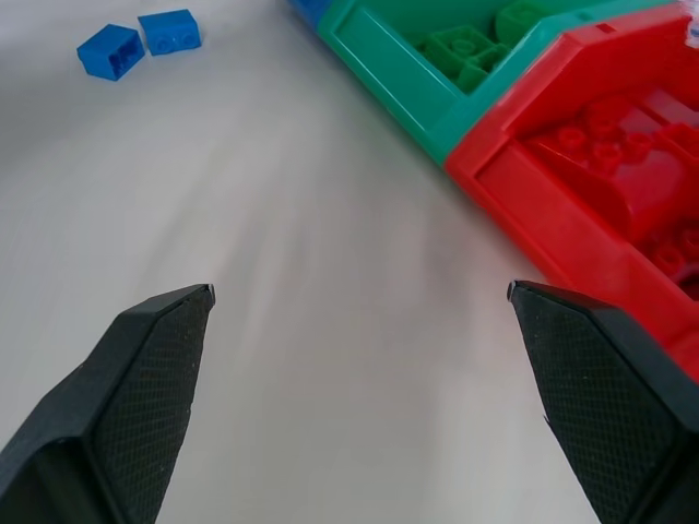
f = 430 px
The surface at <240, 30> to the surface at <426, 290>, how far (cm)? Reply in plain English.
Looks like 23.9 cm.
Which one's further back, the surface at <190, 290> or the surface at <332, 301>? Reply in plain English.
The surface at <332, 301> is further away.
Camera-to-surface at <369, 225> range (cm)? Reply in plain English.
That's 21.0 cm.
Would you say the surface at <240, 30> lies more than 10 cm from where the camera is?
Yep.
